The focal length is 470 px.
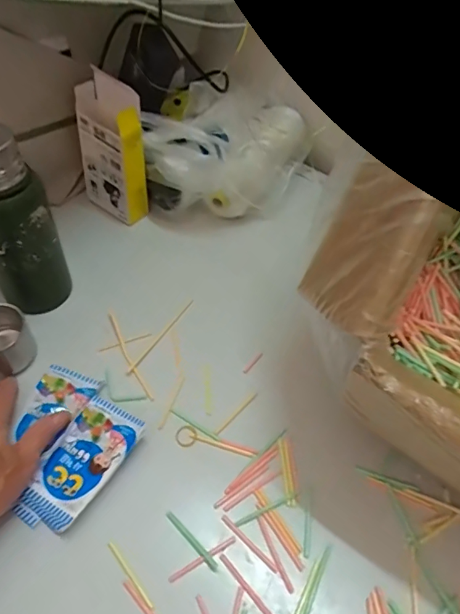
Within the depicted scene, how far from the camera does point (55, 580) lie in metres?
0.398

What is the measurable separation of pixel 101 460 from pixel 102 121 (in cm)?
43.3

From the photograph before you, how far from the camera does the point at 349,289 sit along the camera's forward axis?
319mm

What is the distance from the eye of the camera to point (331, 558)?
0.391 meters

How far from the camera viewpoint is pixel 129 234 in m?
0.642

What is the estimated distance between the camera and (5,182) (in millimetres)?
422

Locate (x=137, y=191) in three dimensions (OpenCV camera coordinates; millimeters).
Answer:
(-119, -148, 604)

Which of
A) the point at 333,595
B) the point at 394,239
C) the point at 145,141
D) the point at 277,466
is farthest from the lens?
the point at 145,141

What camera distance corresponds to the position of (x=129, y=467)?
1.433 feet

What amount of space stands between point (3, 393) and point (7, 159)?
0.212 meters

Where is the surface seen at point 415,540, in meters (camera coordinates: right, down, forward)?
(0.159, 0.199, 0.403)

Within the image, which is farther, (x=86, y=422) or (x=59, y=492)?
(x=86, y=422)

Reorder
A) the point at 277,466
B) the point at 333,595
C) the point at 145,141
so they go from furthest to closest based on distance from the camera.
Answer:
the point at 145,141
the point at 277,466
the point at 333,595

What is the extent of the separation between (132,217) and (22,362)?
24.6 cm

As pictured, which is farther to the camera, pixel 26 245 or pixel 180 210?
pixel 180 210

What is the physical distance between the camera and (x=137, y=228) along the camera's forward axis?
644 mm

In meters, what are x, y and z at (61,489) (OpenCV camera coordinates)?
(-0.145, 0.157, 0.406)

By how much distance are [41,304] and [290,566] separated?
1.194ft

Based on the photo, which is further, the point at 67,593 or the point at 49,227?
the point at 49,227

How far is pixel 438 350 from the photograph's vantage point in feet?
1.329

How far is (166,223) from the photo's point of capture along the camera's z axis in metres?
0.647

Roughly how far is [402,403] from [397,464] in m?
0.200

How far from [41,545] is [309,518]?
0.228 m
